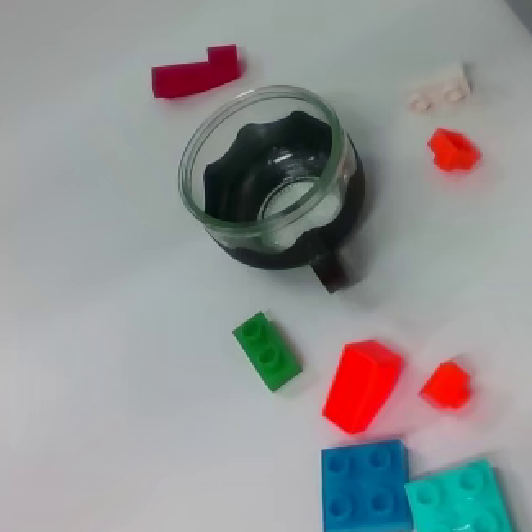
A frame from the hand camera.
For a two-finger grasp, how wide is the cup at 270,174, in inches? Tell me briefly.
It measures about 3.2 inches.
What's nearer the camera in this picture, the teal block at 464,526 or the cup at 270,174? Tell me briefly.
The teal block is nearer.
